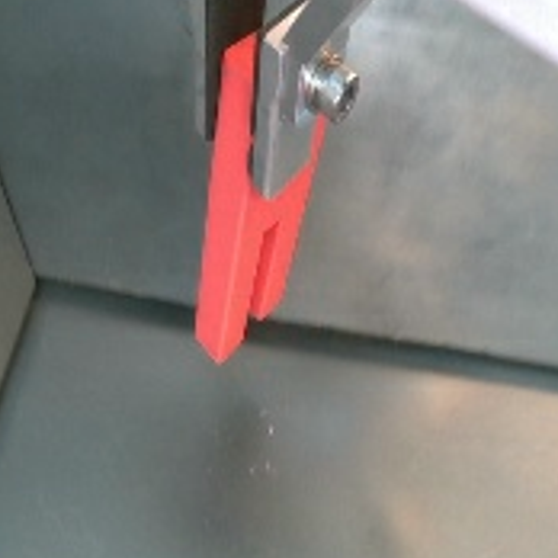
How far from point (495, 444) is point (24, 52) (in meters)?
0.279

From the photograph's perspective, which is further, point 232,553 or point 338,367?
point 338,367

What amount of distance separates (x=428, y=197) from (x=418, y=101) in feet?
0.117

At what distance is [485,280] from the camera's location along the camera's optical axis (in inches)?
10.31

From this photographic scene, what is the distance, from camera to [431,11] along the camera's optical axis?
248 mm

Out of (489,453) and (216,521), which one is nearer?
(216,521)

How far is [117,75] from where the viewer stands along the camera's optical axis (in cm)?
24.7

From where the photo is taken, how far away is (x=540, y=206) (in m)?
0.259

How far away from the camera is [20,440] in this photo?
0.228m

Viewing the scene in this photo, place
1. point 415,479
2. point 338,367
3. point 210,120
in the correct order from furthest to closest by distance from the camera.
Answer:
point 338,367, point 415,479, point 210,120

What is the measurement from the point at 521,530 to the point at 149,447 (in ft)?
0.555

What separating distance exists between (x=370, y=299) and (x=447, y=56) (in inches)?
3.81

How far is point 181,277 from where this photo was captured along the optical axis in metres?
0.259

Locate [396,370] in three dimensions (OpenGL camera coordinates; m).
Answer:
(0.059, -0.035, -0.269)

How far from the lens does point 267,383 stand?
257mm

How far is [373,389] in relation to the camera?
26.2cm

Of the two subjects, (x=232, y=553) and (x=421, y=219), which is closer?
(x=232, y=553)

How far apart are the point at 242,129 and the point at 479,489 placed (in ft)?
0.577

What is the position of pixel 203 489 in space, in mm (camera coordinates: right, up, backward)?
(-35, -72, -230)

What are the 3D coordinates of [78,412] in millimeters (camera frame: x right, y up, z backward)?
(-98, -49, -238)

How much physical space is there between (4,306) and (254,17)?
0.177 metres

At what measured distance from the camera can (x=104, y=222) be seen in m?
0.255

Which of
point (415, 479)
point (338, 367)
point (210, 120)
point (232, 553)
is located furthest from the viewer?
point (338, 367)
